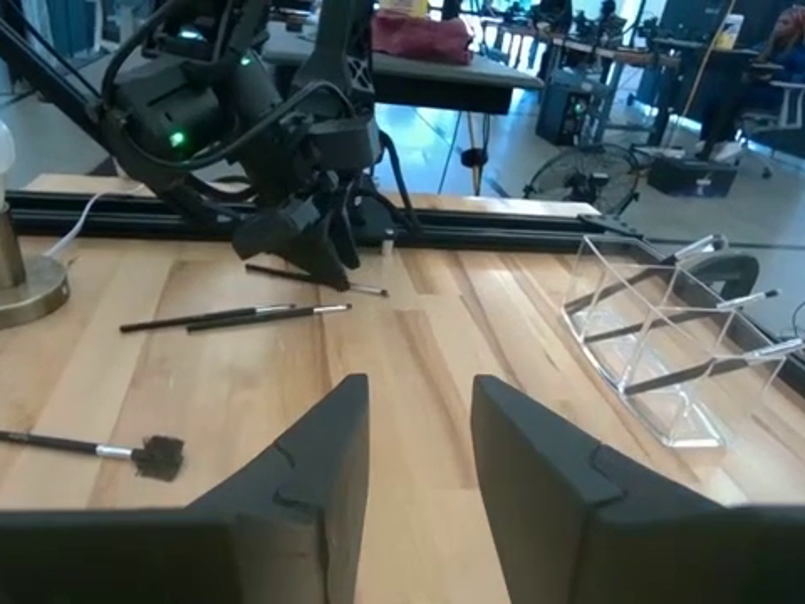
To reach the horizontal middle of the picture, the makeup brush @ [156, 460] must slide right.
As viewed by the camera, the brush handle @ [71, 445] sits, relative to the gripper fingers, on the left.
